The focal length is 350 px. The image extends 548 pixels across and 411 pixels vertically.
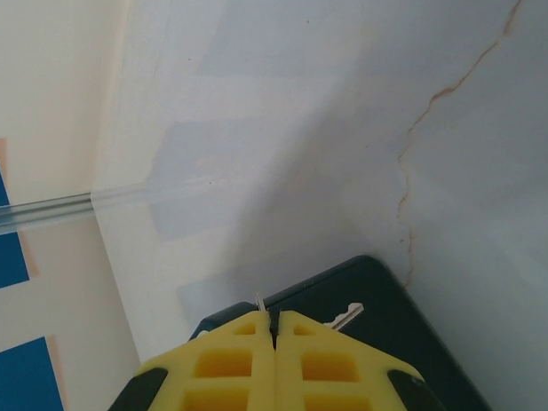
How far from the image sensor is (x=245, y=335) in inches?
3.05

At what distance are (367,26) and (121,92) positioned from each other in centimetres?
33.3

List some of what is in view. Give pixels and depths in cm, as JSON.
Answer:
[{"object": "key", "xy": [347, 313], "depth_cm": 12.8}, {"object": "painted tin", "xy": [407, 348], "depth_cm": 12.7}]

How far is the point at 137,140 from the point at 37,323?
467mm

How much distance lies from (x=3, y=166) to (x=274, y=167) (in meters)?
0.514

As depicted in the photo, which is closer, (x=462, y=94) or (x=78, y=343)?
(x=462, y=94)

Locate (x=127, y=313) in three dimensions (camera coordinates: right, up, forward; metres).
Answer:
(-0.260, -0.193, 0.615)

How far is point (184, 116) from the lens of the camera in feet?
0.888

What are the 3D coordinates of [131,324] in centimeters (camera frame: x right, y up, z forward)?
(-24.8, -20.8, 60.5)

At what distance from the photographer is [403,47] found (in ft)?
0.398

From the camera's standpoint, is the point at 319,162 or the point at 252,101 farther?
the point at 252,101

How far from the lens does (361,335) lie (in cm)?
12.4

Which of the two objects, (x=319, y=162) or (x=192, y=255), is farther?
(x=192, y=255)

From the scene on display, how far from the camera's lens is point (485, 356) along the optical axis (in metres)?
0.121

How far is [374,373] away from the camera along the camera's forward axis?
6.3 centimetres

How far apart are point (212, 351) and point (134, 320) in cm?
57.7

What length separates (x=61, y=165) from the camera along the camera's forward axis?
0.566 meters

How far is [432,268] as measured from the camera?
0.130 m
